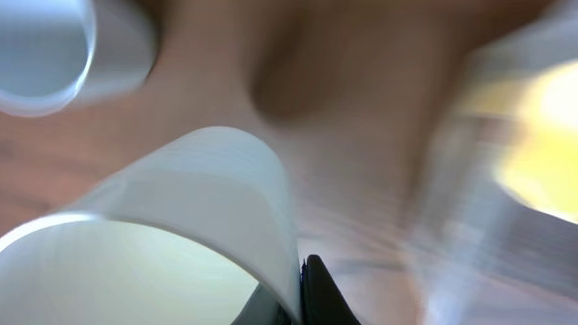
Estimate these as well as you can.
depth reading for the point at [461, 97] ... 22.6 cm
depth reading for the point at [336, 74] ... 22.9 cm
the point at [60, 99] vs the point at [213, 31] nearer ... the point at [60, 99]
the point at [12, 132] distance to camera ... 25.2 cm
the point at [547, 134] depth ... 22.8 cm
